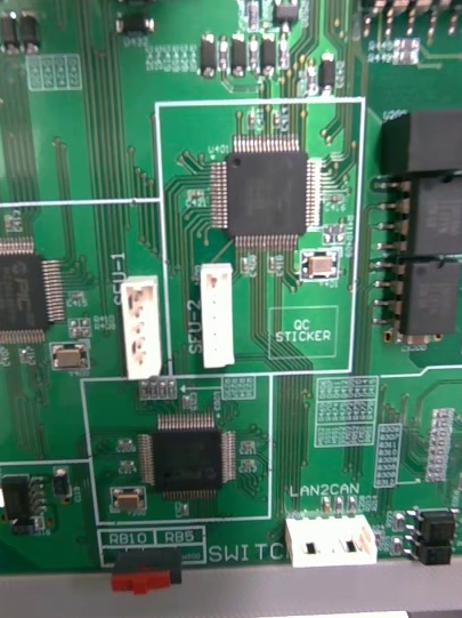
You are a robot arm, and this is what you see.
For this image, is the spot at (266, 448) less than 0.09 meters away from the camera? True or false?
true
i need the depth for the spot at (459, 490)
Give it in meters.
0.069 meters
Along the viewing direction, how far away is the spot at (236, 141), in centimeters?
5.5 centimeters
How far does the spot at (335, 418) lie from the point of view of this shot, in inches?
2.5 inches
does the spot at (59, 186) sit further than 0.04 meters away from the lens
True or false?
true
